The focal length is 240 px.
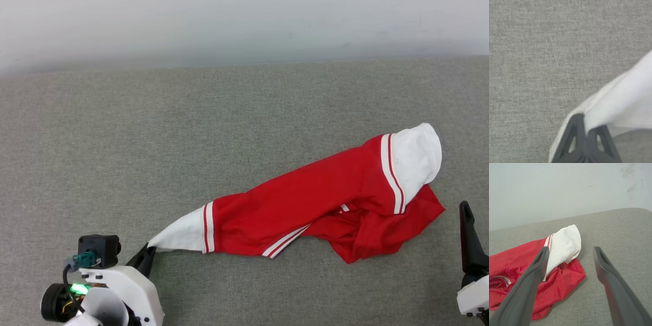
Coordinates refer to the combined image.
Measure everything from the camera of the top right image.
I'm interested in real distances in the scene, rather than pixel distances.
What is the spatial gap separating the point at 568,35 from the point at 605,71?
0.113ft

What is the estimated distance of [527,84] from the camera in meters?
0.14

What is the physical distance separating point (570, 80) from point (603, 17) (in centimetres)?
5.5

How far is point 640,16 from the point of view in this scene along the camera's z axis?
0.18 m

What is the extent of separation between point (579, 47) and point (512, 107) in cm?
5.6

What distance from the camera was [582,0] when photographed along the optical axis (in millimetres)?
178

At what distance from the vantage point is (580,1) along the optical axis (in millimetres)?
177

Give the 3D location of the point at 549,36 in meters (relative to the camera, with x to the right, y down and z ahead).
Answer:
(-0.014, -0.029, 0.161)

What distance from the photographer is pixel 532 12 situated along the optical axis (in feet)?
0.55

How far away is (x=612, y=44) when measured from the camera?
0.16 metres

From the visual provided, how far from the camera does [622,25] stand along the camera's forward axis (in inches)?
6.70

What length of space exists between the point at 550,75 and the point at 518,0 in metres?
0.06

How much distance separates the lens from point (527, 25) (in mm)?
163

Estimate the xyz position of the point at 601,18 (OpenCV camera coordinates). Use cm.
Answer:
(2.1, -4.4, 17.1)

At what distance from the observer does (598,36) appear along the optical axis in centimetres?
16.4

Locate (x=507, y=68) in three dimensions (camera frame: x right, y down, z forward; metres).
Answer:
(-0.037, -0.007, 0.149)

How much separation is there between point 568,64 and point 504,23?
0.162ft

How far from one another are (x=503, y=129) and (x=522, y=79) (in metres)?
0.03
